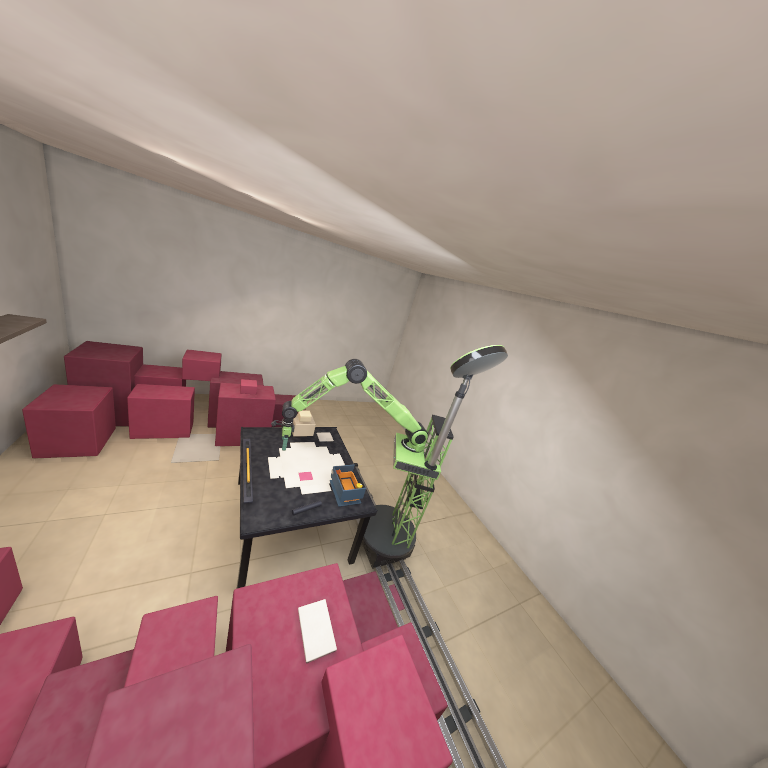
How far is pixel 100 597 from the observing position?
5.322 feet

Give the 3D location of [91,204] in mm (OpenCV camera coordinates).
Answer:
(-2849, -1748, 2675)

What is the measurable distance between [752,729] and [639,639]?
47.8cm

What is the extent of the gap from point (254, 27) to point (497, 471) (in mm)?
3254

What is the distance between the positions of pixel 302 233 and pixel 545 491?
3971mm

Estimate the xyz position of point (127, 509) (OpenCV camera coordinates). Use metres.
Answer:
(-1.987, 0.972, 2.128)

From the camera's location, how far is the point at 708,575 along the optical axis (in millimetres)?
1640

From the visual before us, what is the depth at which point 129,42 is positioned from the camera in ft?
1.589

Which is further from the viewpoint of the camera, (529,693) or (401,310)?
(401,310)

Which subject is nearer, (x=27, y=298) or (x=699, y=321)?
(x=699, y=321)

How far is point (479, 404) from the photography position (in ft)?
10.579

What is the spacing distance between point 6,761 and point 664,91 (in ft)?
7.533

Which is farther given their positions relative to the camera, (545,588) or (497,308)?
(497,308)

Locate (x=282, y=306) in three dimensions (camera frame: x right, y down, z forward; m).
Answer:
(-1.401, -1.070, 3.792)

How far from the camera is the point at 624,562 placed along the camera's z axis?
6.494 feet

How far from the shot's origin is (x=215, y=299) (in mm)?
3434

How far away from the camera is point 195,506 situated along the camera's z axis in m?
2.304

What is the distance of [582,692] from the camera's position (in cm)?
185.8

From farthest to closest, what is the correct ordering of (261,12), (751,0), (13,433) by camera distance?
(13,433) > (261,12) > (751,0)

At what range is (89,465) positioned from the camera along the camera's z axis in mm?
2378

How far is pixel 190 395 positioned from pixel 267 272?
5.805ft

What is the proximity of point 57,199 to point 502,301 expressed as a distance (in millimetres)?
4480

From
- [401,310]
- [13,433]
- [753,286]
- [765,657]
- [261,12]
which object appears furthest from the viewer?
[401,310]
